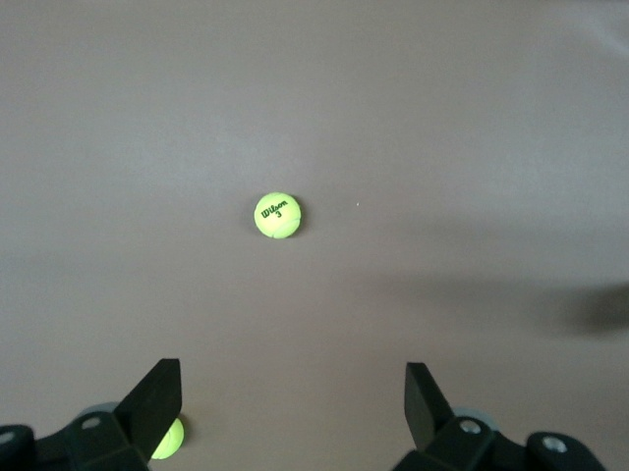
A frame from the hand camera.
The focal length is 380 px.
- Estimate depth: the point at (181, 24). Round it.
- 58 centimetres
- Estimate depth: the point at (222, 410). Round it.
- 65 centimetres
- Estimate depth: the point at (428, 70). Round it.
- 57 centimetres
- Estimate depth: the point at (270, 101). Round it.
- 58 centimetres
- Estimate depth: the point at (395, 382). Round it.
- 63 centimetres
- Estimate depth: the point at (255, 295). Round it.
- 62 centimetres
